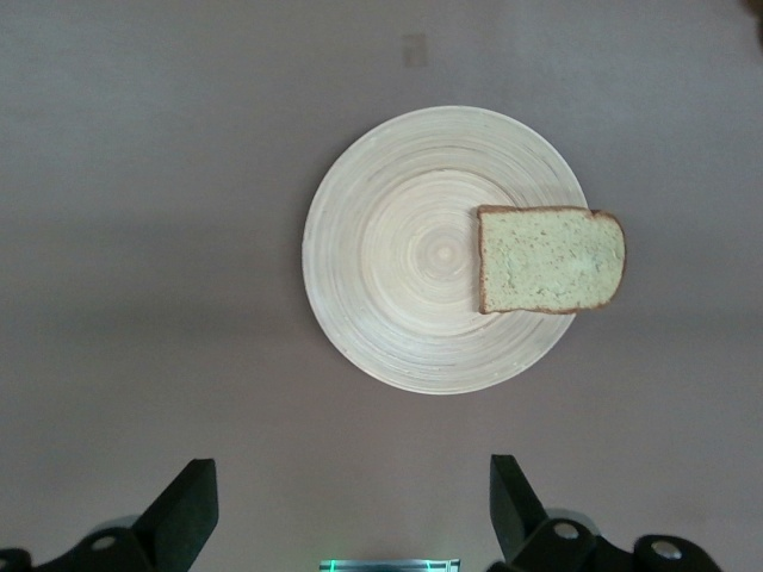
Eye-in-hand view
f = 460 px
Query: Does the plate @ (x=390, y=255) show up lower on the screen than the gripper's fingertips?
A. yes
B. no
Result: B.
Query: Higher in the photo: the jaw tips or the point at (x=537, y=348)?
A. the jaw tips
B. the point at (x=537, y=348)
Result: B.
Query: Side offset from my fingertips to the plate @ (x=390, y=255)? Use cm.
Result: 1.5 cm to the right.
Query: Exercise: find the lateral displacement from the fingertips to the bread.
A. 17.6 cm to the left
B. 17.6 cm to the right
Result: B.
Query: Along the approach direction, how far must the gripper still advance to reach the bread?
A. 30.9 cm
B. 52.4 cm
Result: A.
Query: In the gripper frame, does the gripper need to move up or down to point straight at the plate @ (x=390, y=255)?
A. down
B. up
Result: B.
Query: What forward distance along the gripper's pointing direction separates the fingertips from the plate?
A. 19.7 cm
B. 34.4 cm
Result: B.
